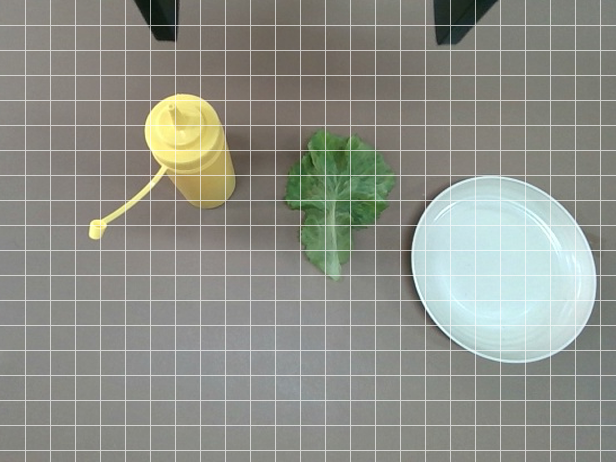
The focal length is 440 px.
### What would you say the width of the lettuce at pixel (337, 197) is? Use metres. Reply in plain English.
I'd say 0.113 m.

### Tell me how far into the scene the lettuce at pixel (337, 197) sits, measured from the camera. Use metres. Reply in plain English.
About 0.488 m from the camera.

